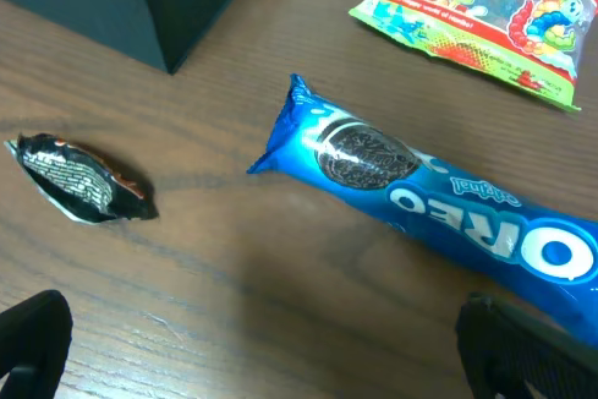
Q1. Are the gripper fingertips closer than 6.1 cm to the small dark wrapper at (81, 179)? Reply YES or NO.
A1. NO.

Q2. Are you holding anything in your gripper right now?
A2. No, nothing

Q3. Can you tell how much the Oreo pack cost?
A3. No, I can't tell its price

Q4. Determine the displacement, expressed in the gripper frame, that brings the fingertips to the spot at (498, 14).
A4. 14 cm to the right, 6 cm up and 19 cm forward to reach the spot at (498, 14).

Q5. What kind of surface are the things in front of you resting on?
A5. A brown wood-grain surface

